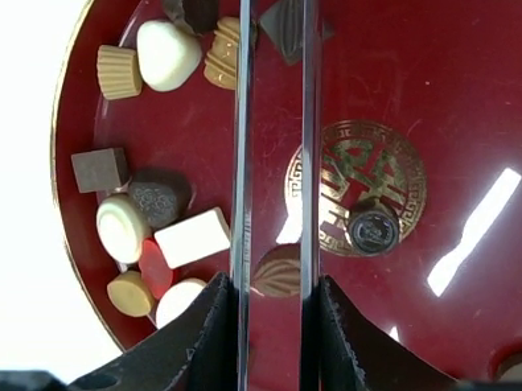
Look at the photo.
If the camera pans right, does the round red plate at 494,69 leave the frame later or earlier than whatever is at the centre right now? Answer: later
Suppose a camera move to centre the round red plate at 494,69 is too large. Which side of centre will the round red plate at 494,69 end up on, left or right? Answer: left
